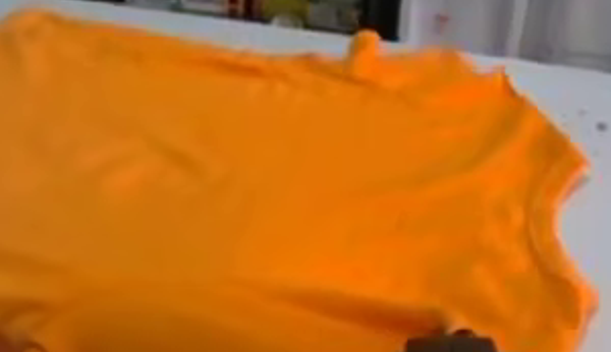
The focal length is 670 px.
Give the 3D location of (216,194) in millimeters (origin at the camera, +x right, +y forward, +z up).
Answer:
(-50, 410, -11)

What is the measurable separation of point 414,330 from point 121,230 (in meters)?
0.171

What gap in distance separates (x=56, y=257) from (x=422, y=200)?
20.1 centimetres

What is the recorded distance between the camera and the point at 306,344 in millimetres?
282

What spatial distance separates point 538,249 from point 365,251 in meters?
0.094

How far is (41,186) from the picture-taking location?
1.367 feet

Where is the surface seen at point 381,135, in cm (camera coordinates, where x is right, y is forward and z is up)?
(5.8, 49.1, 3.0)

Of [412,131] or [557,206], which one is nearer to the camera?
[557,206]

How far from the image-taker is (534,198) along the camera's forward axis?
0.402 m

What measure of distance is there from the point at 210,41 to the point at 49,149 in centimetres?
26.3

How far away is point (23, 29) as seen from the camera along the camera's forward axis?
635 mm

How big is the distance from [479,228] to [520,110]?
18.1cm

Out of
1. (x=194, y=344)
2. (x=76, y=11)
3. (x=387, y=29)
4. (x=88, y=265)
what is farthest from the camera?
(x=387, y=29)

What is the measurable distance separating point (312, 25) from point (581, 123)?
4.811 ft

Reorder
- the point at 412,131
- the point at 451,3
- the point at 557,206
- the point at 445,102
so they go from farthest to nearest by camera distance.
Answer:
the point at 451,3, the point at 445,102, the point at 412,131, the point at 557,206

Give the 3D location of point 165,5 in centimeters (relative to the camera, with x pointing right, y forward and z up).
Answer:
(-37.7, 195.2, 47.6)

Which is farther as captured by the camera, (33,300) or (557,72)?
(557,72)

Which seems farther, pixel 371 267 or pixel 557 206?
pixel 557 206

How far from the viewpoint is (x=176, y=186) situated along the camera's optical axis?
418 mm

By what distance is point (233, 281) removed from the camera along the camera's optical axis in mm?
332

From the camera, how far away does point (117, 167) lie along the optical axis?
43.7 cm

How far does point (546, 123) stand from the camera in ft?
1.608

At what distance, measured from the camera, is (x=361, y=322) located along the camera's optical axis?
0.306 meters
